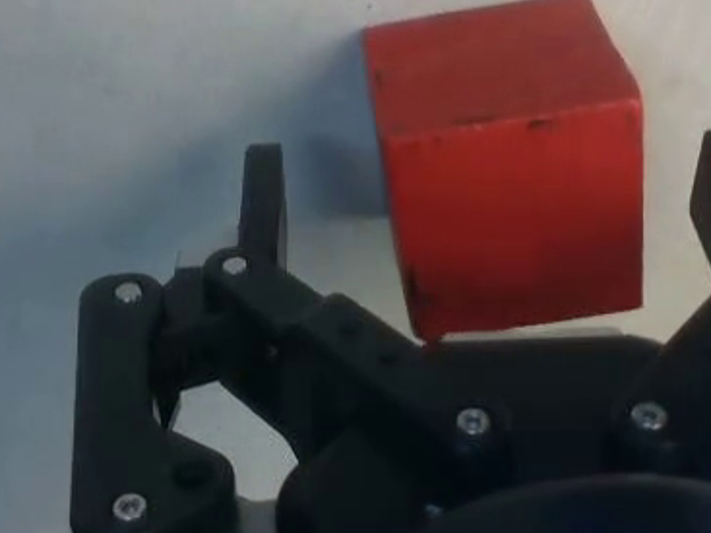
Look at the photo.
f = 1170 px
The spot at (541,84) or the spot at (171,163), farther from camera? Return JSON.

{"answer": "spot at (171,163)"}

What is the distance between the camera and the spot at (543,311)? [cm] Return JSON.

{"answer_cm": 24.3}

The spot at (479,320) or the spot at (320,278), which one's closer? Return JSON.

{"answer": "spot at (479,320)"}

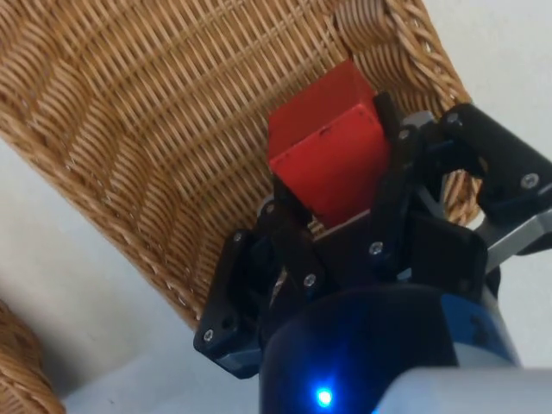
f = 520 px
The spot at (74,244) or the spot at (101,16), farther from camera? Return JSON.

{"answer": "spot at (74,244)"}

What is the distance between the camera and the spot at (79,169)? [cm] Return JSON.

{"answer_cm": 25.9}

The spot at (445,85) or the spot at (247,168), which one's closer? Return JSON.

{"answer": "spot at (445,85)"}

